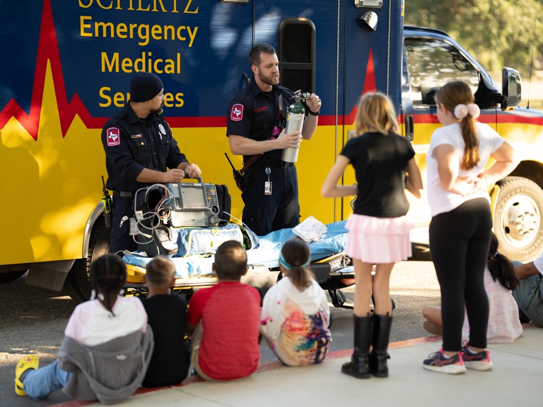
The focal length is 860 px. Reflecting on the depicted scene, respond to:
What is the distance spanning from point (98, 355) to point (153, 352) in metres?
0.38

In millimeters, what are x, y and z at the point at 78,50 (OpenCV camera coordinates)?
(-1457, -1153, 6471)

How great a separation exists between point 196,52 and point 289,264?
8.46 feet

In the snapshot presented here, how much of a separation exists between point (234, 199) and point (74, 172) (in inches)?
54.8

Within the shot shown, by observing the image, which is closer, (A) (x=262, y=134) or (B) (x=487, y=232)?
(B) (x=487, y=232)

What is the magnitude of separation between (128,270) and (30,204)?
1107 millimetres

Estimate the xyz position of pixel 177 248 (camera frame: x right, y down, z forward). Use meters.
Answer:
(-0.66, 0.32, 6.01)

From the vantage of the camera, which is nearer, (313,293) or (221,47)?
(313,293)

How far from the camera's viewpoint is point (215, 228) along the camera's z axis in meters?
6.14

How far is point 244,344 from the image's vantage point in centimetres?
477

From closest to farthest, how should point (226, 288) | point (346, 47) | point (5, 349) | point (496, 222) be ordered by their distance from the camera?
point (226, 288)
point (5, 349)
point (346, 47)
point (496, 222)

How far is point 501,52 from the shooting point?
39.1 m

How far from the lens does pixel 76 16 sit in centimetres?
643

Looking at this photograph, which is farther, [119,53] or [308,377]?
[119,53]

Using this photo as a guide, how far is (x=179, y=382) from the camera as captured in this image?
15.7 ft

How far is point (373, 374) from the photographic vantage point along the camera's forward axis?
500 cm

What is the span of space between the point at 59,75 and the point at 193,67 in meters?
1.10

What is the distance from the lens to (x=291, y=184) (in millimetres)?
6819

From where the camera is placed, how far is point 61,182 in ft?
21.3

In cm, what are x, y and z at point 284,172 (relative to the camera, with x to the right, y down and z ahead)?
(10, -25, 675)

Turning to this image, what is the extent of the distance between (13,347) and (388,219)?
3.02 metres

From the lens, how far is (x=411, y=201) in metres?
8.38

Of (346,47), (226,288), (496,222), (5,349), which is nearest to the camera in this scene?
(226,288)
